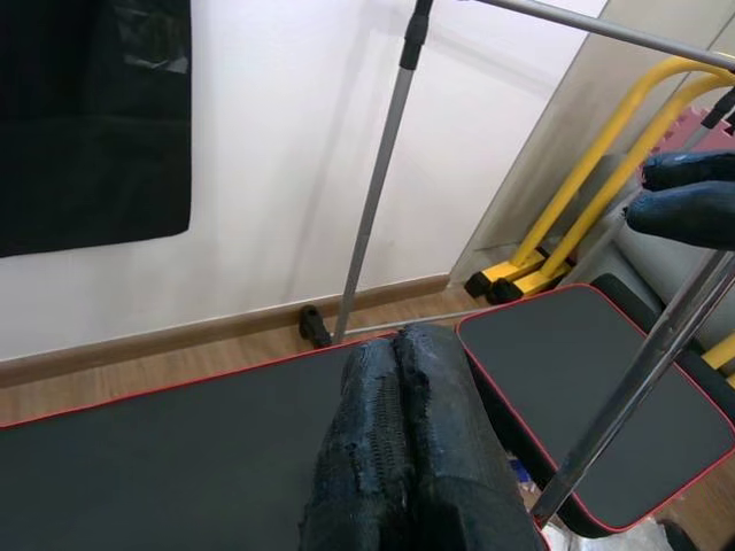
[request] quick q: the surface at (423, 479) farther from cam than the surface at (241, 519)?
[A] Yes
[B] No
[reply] [B] No
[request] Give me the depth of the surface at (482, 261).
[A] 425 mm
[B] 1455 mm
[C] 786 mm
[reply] [B] 1455 mm
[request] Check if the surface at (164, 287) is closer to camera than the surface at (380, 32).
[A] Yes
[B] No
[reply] [B] No
